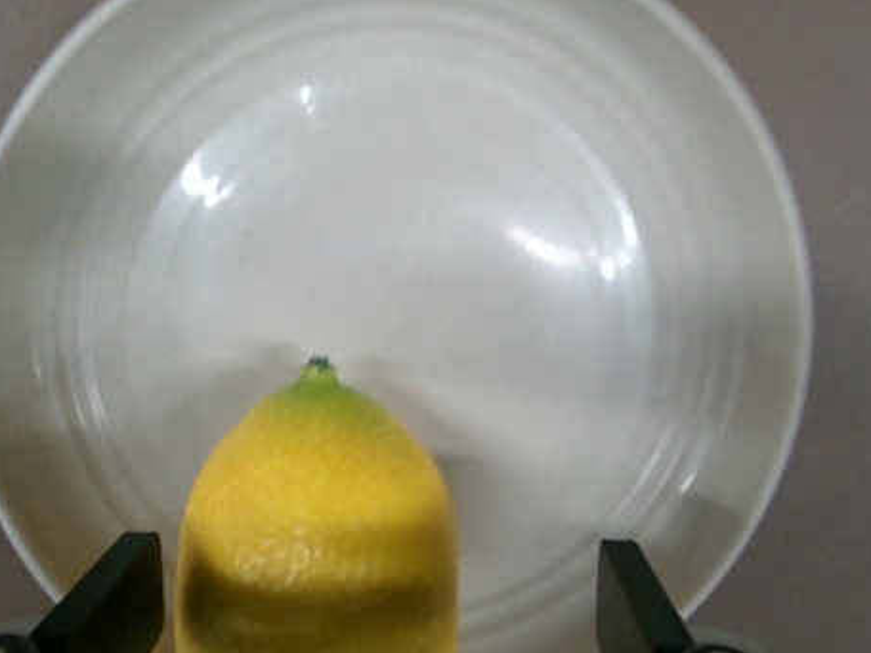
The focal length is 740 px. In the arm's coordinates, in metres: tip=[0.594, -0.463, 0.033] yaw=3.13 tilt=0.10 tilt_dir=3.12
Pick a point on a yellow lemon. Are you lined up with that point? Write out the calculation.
Yellow lemon: pixel (318, 562)
Going straight down, the gripper lands at: (381, 574)
Offset right in the picture ≈ -0.012 m
Offset up in the picture ≈ 0.015 m
Picture right, in the arm's axes = (cos(yaw), sin(yaw)) = (cos(3.13), sin(3.13)) = (-1.000, 0.012)
Picture up, in the arm's axes = (-sin(yaw), cos(yaw)) = (-0.012, -1.000)
Move = offset right × picture right + offset up × picture up = -0.012 × (-1.000, 0.012) + 0.015 × (-0.012, -1.000) = (0.012, -0.015) m
Target = tip + move = (0.594, -0.463) + (0.012, -0.015) = (0.606, -0.478) m
Length of the move = √(0.012² + (-0.015)²) = 0.019 m
Lined up (within 0.02 m)? 0.019 < 0.02, so yes
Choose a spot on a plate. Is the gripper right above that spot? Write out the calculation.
Plate: pixel (444, 170)
Going straight down, the gripper lands at: (381, 574)
Offset right in the picture ≈ 0.020 m
Offset up in the picture ≈ 0.091 m
Picture right, in the arm's axes = (cos(yaw), sin(yaw)) = (cos(3.13), sin(3.13)) = (-1.000, 0.012)
Picture up, in the arm's axes = (-sin(yaw), cos(yaw)) = (-0.012, -1.000)
Move = offset right × picture right + offset up × picture up = 0.020 × (-1.000, 0.012) + 0.091 × (-0.012, -1.000) = (-0.021, -0.091) m
Target = tip + move = (0.594, -0.463) + (-0.021, -0.091) = (0.573, -0.554) m
Length of the move = √((-0.021)² + (-0.091)²) = 0.093 m
Lined up (within 0.02 m)? 0.093 ≥ 0.02, so no
